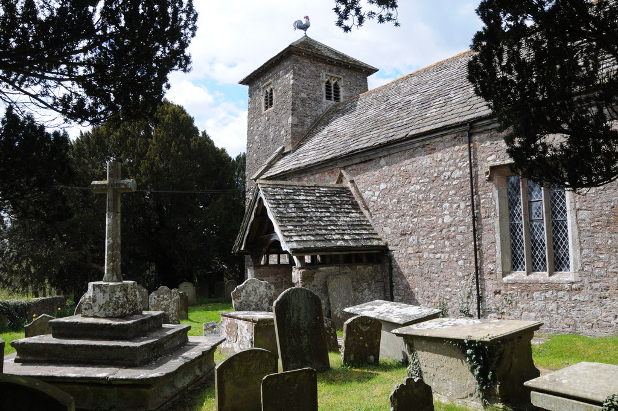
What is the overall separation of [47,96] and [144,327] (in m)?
3.85

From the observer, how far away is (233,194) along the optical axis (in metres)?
23.9

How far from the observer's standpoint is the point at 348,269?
10.7m

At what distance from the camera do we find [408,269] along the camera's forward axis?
10867mm

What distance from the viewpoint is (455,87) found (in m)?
11.8

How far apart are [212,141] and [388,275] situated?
1629 cm

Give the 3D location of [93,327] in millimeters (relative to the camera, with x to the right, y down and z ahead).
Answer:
(-2735, 1542, 5438)

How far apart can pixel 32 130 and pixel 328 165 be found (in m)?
8.28

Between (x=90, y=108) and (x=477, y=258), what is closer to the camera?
(x=90, y=108)

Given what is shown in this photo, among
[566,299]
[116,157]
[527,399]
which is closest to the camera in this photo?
[527,399]

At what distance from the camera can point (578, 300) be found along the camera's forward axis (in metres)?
7.78

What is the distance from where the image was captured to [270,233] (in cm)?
1234

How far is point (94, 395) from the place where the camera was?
4.78 metres

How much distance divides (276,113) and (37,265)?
12.8 m

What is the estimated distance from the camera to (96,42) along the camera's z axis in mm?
6207

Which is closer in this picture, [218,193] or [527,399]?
[527,399]

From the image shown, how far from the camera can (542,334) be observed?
810 centimetres

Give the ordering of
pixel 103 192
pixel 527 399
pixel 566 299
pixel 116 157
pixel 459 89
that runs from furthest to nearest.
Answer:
1. pixel 116 157
2. pixel 459 89
3. pixel 566 299
4. pixel 103 192
5. pixel 527 399

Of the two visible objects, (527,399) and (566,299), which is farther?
(566,299)

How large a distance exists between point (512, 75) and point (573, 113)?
77 cm

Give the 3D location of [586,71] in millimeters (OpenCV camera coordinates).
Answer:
(2834, -1366, 4383)

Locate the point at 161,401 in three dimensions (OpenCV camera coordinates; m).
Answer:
(-1.69, 2.25, 4.93)

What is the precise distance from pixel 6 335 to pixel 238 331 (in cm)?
688
